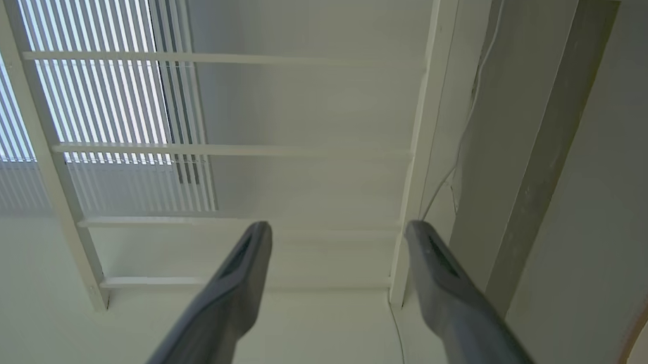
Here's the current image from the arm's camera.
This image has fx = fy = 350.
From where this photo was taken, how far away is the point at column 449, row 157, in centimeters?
approx. 99.4 cm

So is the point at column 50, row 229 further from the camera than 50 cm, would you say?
yes

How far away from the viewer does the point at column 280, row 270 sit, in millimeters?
approx. 980 mm

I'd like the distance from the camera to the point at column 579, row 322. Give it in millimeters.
approx. 577 mm

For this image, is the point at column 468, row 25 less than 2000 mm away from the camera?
yes

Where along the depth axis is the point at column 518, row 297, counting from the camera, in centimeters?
approx. 75.6 cm

